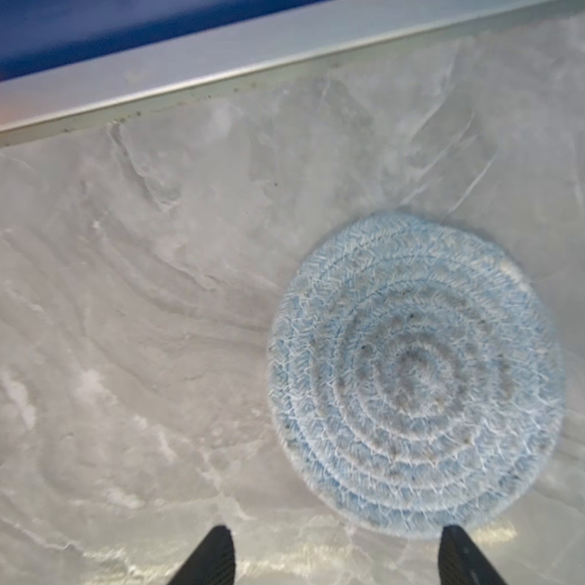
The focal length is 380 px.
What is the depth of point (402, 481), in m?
0.136
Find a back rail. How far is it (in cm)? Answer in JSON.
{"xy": [158, 75], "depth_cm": 16.9}
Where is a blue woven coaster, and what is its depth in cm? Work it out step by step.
Location: (417, 376)
Edges: (329, 238), (495, 514)
Span in pixels = sqrt((495 - 329)^2 + (514 - 238)^2) = 322 px
Physical span: about 10.9 cm
Distance from the camera = focal length * physical span / span in pixels = 380 * 10.9 / 322 = 12.9 cm
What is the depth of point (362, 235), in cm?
13.9
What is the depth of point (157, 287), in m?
0.150
